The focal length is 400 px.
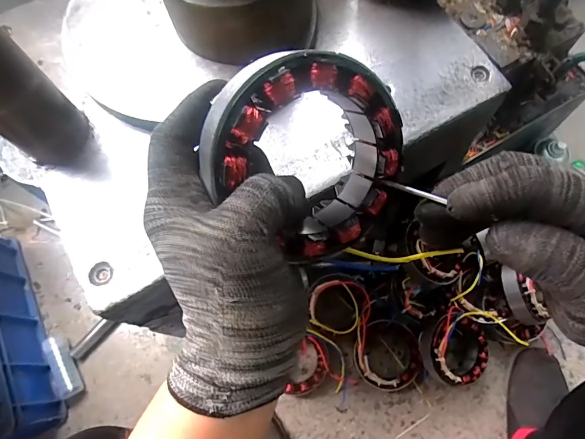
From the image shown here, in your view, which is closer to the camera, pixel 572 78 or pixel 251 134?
pixel 251 134

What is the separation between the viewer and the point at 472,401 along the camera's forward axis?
27.79 inches

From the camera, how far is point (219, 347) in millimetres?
191

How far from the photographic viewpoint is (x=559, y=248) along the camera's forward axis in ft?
0.585

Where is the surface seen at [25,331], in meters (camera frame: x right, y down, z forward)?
(-0.484, 0.204, 0.744)

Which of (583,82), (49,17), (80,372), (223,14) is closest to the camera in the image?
(223,14)

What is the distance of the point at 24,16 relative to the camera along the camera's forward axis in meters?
0.465

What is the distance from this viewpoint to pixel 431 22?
0.432m

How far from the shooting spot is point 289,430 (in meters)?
0.699

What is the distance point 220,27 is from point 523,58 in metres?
0.411

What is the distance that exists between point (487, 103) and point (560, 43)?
254 mm

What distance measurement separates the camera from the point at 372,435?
0.691 metres

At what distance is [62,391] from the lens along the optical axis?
72.6cm

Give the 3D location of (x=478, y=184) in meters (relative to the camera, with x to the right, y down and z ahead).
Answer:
(0.097, -0.018, 0.202)

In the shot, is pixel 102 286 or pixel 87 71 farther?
pixel 87 71

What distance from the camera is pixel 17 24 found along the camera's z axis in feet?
1.513

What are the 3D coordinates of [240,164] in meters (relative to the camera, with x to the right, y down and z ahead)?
(-0.026, -0.027, 0.199)

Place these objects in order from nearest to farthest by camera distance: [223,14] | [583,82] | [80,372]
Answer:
[223,14] → [583,82] → [80,372]

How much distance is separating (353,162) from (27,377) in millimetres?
735

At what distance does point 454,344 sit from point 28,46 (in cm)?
76.6

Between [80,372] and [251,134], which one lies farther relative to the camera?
[80,372]

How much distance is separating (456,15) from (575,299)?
49.5 centimetres

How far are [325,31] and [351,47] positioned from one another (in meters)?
0.036
